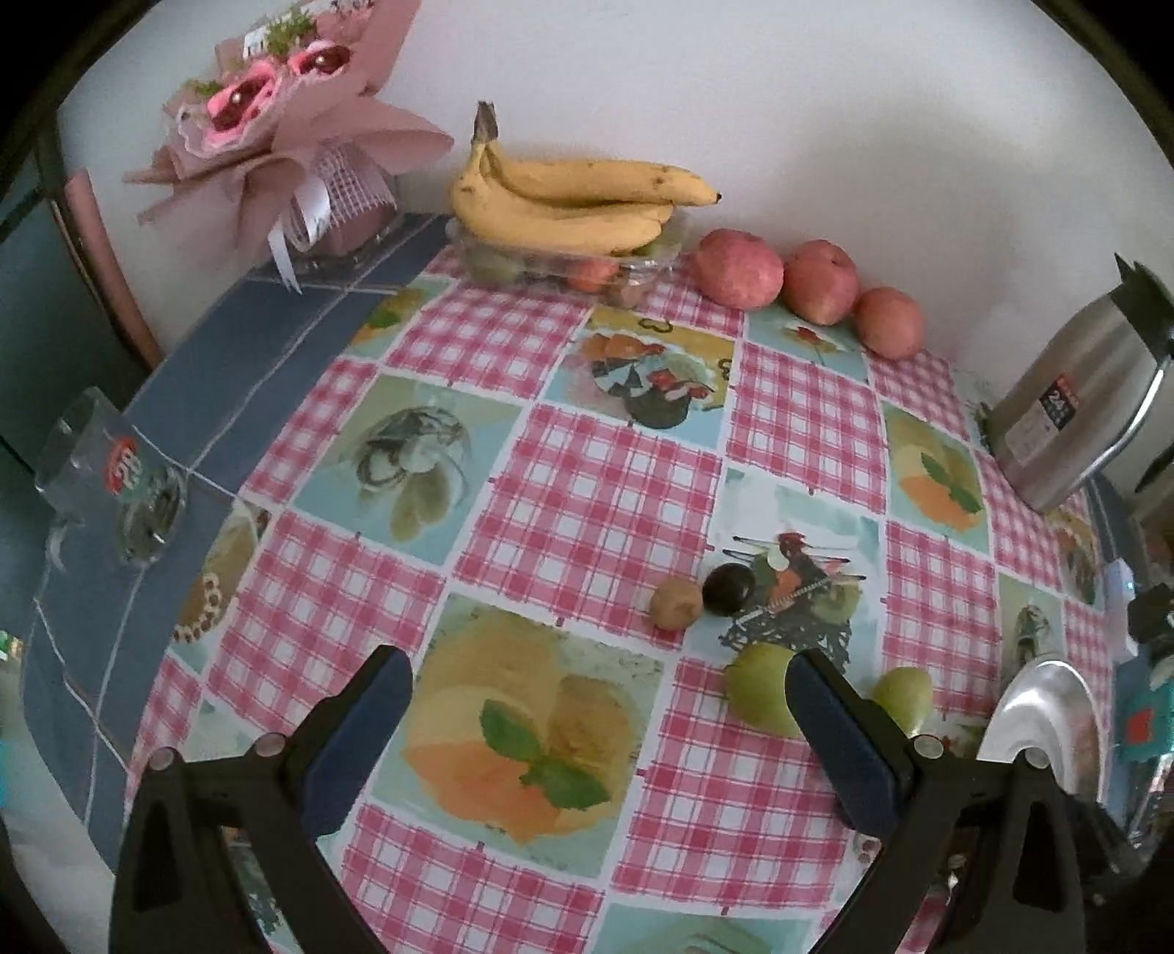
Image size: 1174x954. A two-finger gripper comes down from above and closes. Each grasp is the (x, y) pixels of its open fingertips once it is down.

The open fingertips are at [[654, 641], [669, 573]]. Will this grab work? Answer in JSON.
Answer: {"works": true}

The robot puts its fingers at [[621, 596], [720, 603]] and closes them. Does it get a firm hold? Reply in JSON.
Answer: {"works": false, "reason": "blocked"}

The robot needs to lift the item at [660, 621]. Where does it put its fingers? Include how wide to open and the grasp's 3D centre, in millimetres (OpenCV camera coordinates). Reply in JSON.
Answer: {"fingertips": [[669, 558], [680, 661]], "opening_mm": 55, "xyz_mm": [40, 46, 223]}

